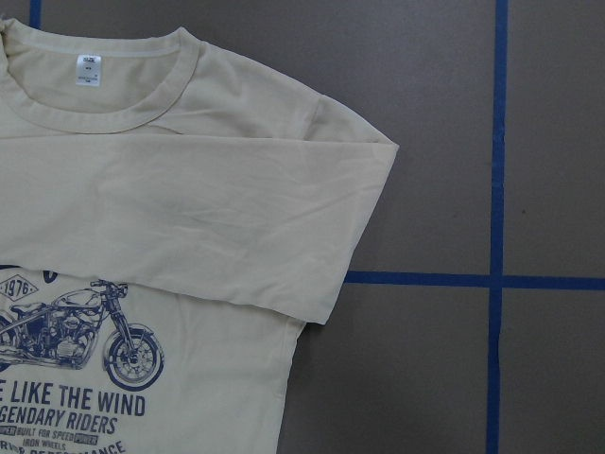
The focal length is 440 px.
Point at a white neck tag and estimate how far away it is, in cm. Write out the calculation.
Pixel: (89, 63)
Opposite edges: (88, 85), (89, 55)
Size in the image = √((89 - 88)² + (85 - 55)²) = 30 px
Real size ≈ 2.6 cm
Distance = focal length · real size / size in the image = 440 · 2.6 / 30 = 38.1 cm
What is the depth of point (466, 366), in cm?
35.2
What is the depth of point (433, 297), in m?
0.35
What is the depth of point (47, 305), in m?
0.37
